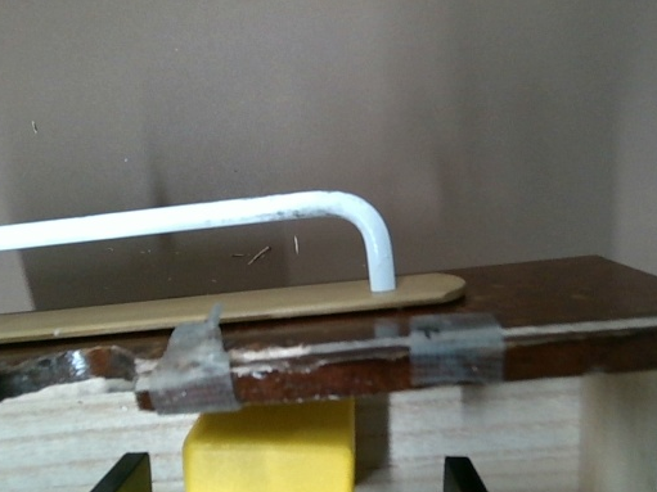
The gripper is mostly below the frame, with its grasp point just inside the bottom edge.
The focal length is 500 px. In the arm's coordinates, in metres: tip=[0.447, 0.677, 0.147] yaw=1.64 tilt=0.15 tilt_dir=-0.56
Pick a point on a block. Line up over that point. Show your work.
Block: at (268, 468)
Where the gripper would land: (302, 468)
Gap right in the picture ≈ -0.006 m
Gap up in the picture ≈ 0.011 m
Picture right, in the arm's axes = (cos(yaw), sin(yaw)) = (cos(1.64), sin(1.64)) = (-0.069, 0.998)
Picture up, in the arm's axes = (-sin(yaw), cos(yaw)) = (-0.998, -0.069)
Move = gap right × picture right + gap up × picture up = -0.006 × (-0.069, 0.998) + 0.011 × (-0.998, -0.069) = (-0.011, -0.007) m
Goal = tip + move = (0.447, 0.677) + (-0.011, -0.007) = (0.436, 0.670) m
Length of the move = √((-0.011)² + (-0.007)²) = 0.013 m
Already lined up (within 0.02 m)? 0.013 < 0.02, so yes
